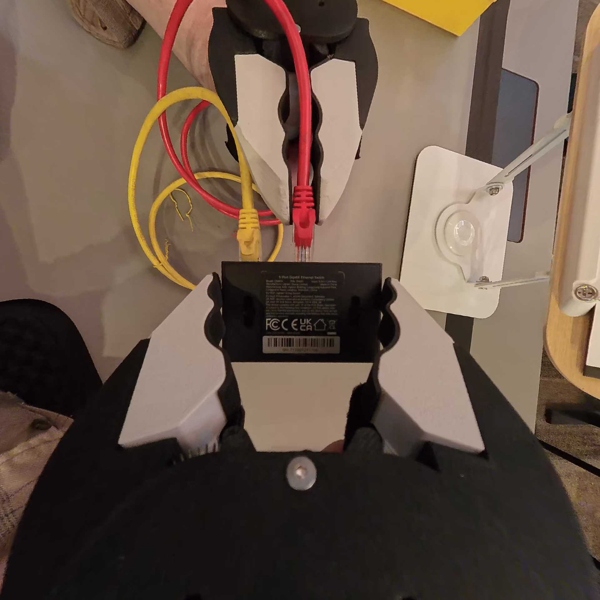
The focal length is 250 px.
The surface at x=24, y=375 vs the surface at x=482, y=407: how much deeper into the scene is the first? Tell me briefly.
Around 17.1 centimeters, I think.
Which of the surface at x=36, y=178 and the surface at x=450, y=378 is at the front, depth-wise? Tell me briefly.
the surface at x=450, y=378
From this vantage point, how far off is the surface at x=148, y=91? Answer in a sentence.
The camera is 27.4 centimeters from the surface at x=148, y=91.
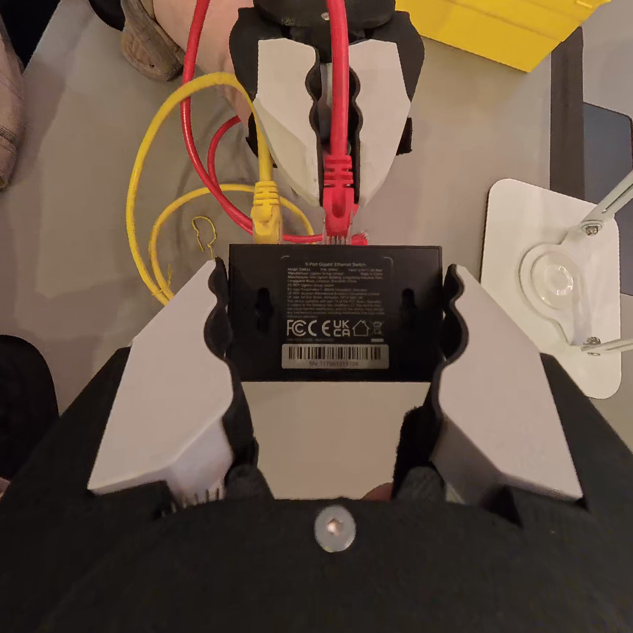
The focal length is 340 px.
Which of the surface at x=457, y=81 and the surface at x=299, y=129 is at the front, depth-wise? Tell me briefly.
the surface at x=299, y=129
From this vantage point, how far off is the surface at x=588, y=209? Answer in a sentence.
The camera is 38.0 centimeters from the surface at x=588, y=209.
